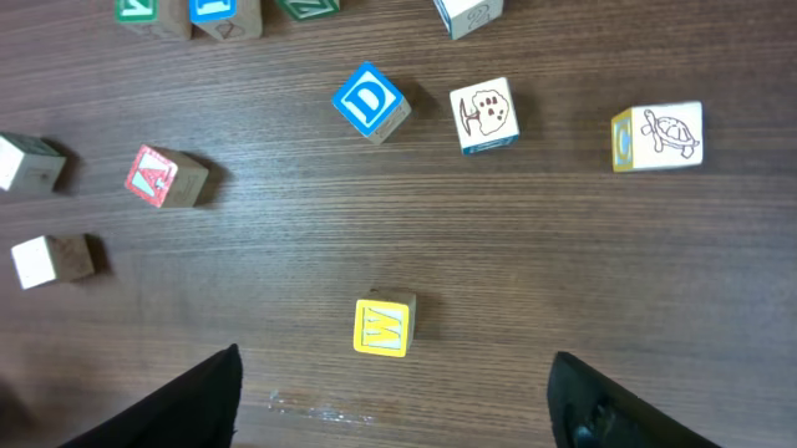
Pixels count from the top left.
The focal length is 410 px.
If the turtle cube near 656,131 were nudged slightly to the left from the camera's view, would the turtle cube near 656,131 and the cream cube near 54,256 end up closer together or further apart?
Closer together.
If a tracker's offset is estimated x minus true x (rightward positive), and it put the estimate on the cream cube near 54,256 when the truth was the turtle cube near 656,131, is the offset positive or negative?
Negative.
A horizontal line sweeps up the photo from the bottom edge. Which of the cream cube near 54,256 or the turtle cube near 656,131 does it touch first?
The cream cube.
